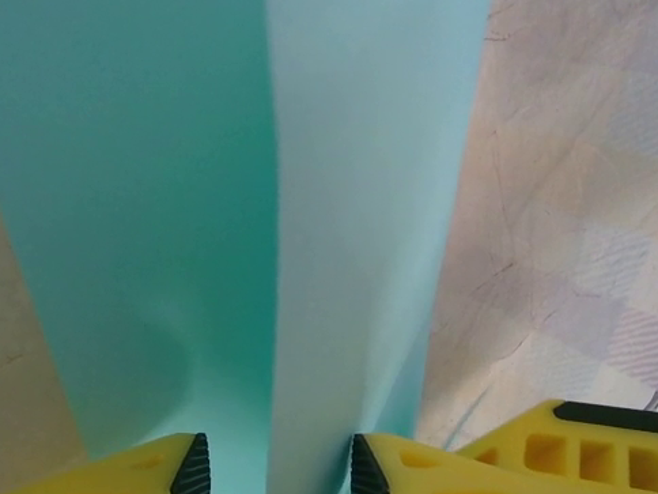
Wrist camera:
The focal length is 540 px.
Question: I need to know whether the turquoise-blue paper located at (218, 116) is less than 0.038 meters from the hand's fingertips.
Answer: No.

